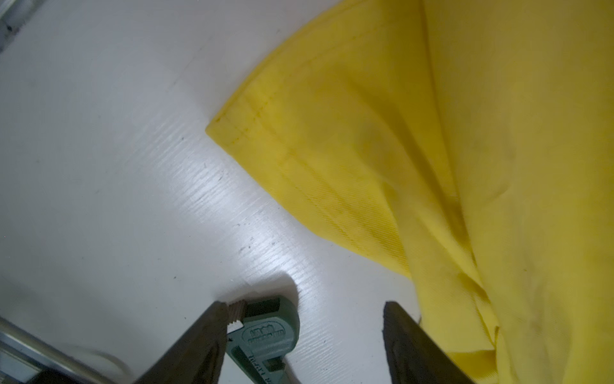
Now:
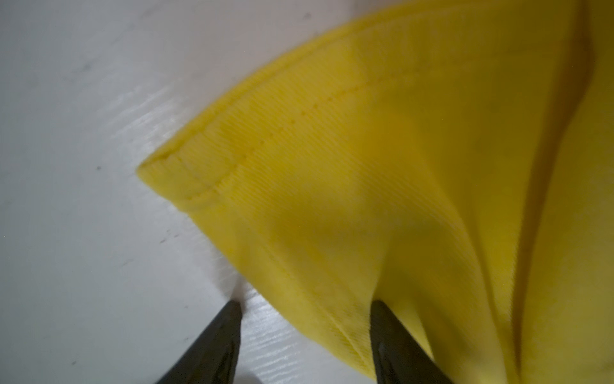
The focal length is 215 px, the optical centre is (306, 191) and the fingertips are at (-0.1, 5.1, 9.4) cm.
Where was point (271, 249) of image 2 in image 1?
[281, 170]
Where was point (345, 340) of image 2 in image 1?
[342, 232]
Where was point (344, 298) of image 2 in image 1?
[334, 200]
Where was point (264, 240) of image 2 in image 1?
[276, 164]
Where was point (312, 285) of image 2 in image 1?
[312, 192]
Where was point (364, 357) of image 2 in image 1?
[359, 242]
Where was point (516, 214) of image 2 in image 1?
[434, 118]
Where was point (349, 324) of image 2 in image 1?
[341, 219]
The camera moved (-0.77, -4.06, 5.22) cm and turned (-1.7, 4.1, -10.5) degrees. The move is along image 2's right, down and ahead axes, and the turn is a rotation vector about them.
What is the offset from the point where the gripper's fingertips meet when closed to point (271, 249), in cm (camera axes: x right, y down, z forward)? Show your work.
Same point in image 1: (281, 170)
Lens distortion: small
Corrected for the turn = (281, 170) rotated by (1.7, -4.1, 10.5) degrees = (270, 158)
Parallax in y = 158 − 249 = -91 px
Pixels from centre = 158 − 191 = -33 px
Depth = (focal length × move down − pixels from centre × move ahead) ÷ parallax = (215 × (-4.06) − (-33) × 5.22) ÷ (-91) = (-872.9 − (-172.26)) ÷ (-91) = -700.64 ÷ (-91) = 7.7 cm
Right of the camera ≈ -1.3 cm
Down from the camera ≈ 1.9 cm
Offset = (right, down, depth) − fingertips = (-1.3, 1.9, 7.7) − (-0.1, 5.1, 9.4) = (-1.2, -3.2, -1.7) cm
If I closed now, would that point be between the fingertips? no
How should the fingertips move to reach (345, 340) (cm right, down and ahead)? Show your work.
Same point in image 1: (342, 232)
Lens distortion: small
Corrected for the turn = (342, 232) rotated by (1.7, -4.1, 10.5) degrees = (319, 230)
Parallax in y = 230 − 340 = -110 px
Pixels from centre = 230 − 191 = 39 px
Depth = (focal length × move down − pixels from centre × move ahead) ÷ parallax = (215 × (-4.06) − 39 × 5.22) ÷ (-110) = (-872.9 − 203.58) ÷ (-110) = -1076.48 ÷ (-110) = 9.8 cm
Right of the camera ≈ 1.8 cm
Down from the camera ≈ 6.4 cm
Offset = (right, down, depth) − fingertips = (1.8, 6.4, 9.8) − (-0.1, 5.1, 9.4) = (1.9, 1.3, 0.4) cm
If I closed now, would that point be between the fingertips? maybe
